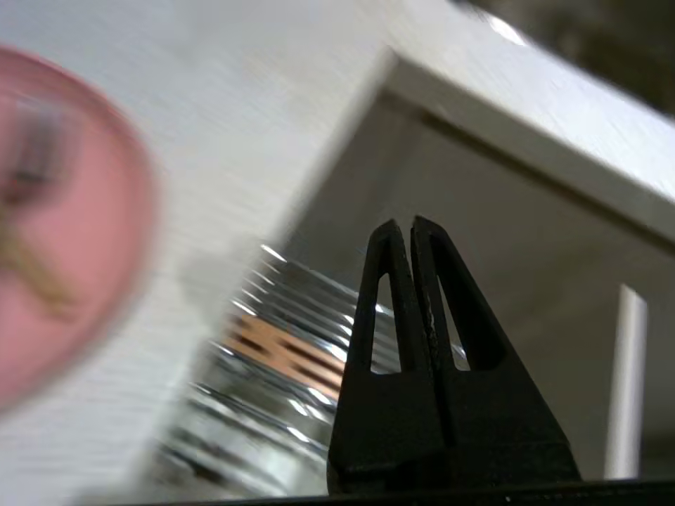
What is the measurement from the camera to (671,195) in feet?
1.122

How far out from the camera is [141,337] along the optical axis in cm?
21.3

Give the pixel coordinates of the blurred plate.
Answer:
(81,253)

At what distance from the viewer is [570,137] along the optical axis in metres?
0.343

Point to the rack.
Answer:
[279, 351]

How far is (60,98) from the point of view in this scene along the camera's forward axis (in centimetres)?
25.2
